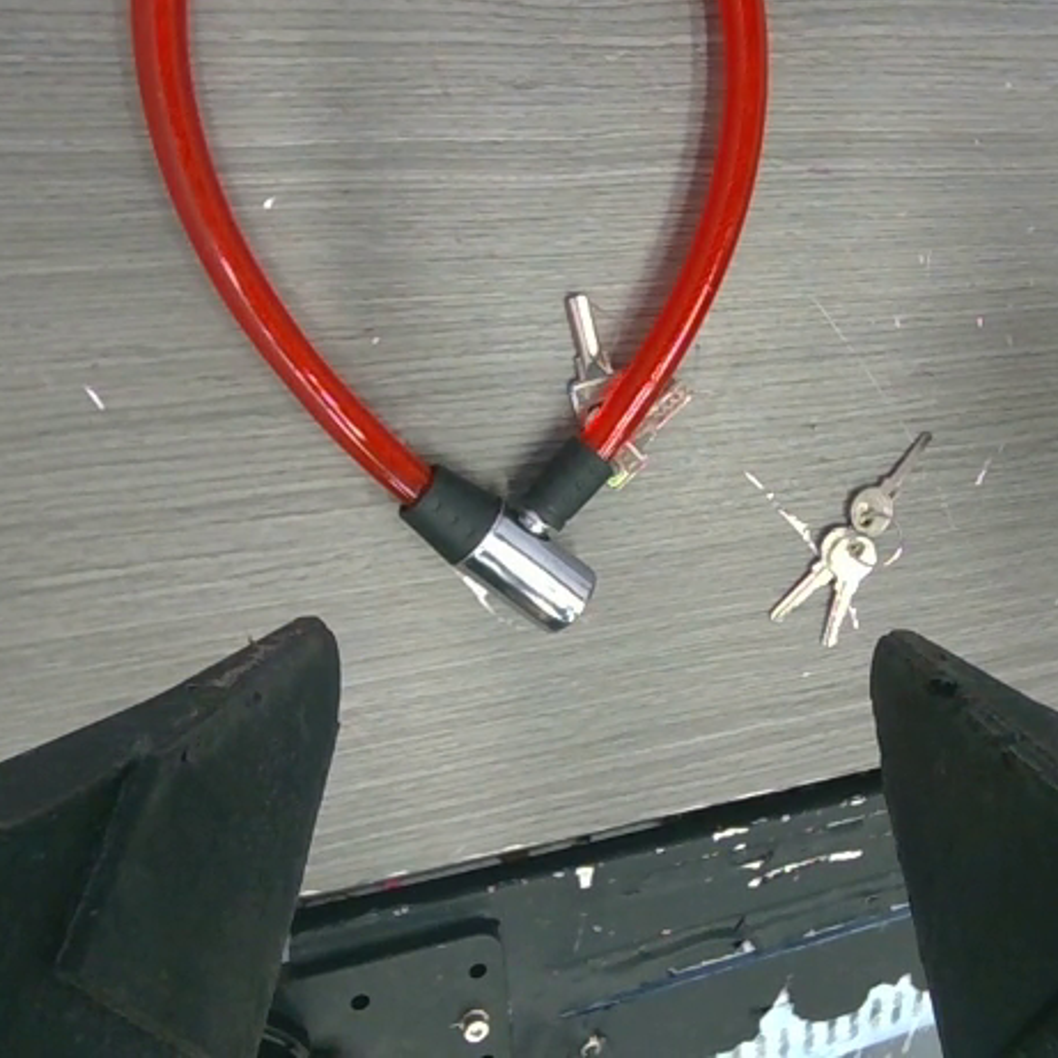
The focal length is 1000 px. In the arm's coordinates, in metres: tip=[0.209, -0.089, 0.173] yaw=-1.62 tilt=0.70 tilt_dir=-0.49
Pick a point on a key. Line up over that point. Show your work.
Key: at (870, 512)
Where the gripper would land: (428, 455)
Offset right in the picture ~ 0.158 m
Offset up in the picture ~ -0.033 m
Picture right, in the arm's axes = (cos(yaw), sin(yaw)) = (cos(-1.62), sin(-1.62)) = (-0.049, -0.999)
Picture up, in the arm's axes = (-sin(yaw), cos(yaw)) = (0.999, -0.049)
Move = offset right * picture right + offset up * picture up = 0.158 * (-0.049, -0.999) + (-0.033) * (0.999, -0.049) = (-0.041, -0.156) m
New position = tip + move = (0.209, -0.089) + (-0.041, -0.156) = (0.168, -0.245) m
Distance to move = sqrt((-0.041)**2 + (-0.156)**2) = 0.161 m
Lined up before the move (within 0.02 m)? 0.161 >= 0.02, so no
